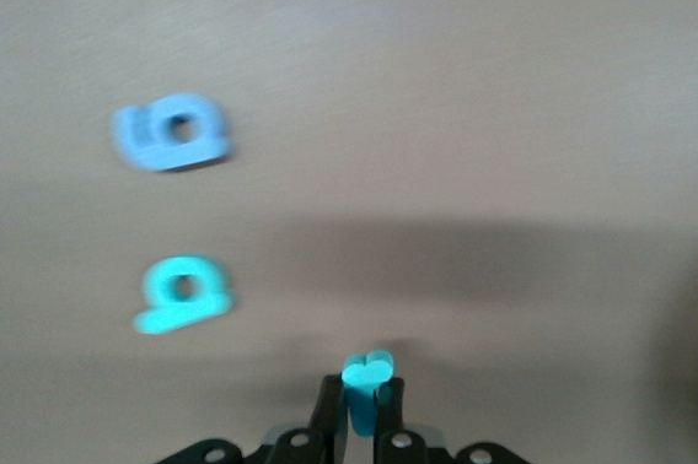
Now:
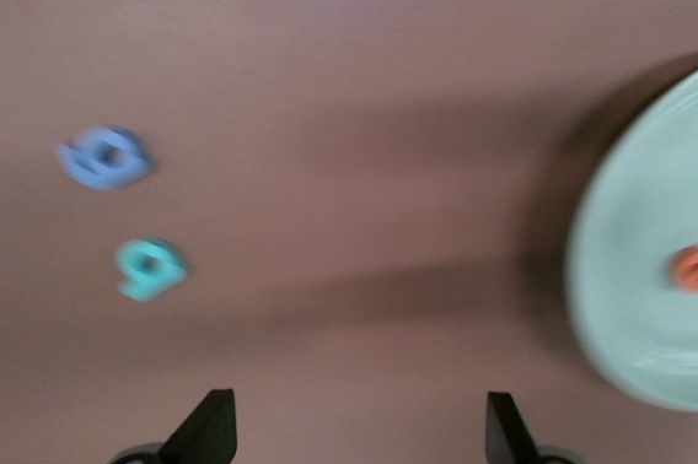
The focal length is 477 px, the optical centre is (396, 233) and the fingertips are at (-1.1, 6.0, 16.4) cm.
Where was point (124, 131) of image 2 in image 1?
[213, 103]
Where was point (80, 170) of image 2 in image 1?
[133, 140]
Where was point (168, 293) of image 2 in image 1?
[194, 331]
